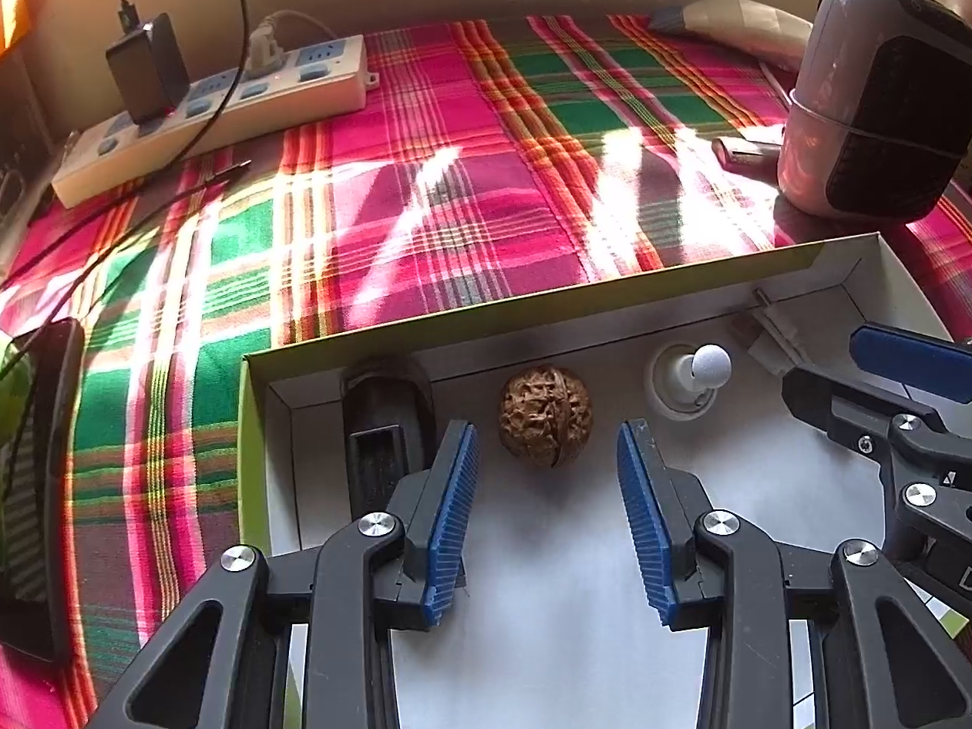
Judging by the image, how wide do you think the walnut at <544, 417> is? No need to be exact. Spell it out. Answer: Three centimetres.
